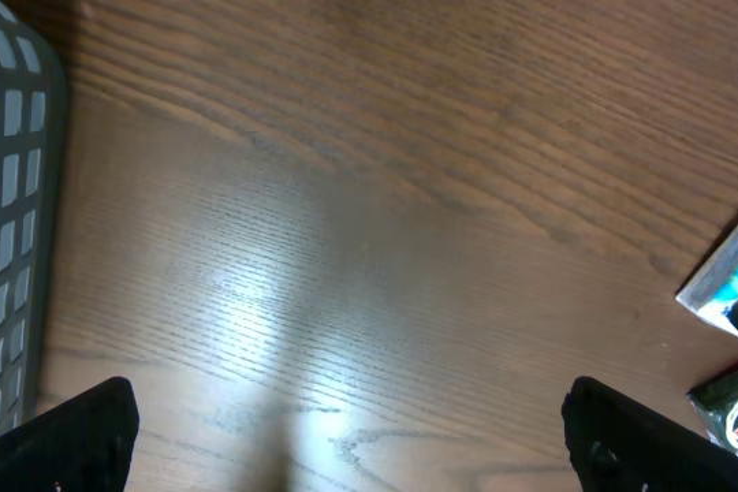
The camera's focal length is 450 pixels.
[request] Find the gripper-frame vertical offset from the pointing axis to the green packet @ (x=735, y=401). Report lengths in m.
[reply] Go 0.186 m down.
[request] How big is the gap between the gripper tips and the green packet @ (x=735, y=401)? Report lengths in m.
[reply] It measures 0.402 m.
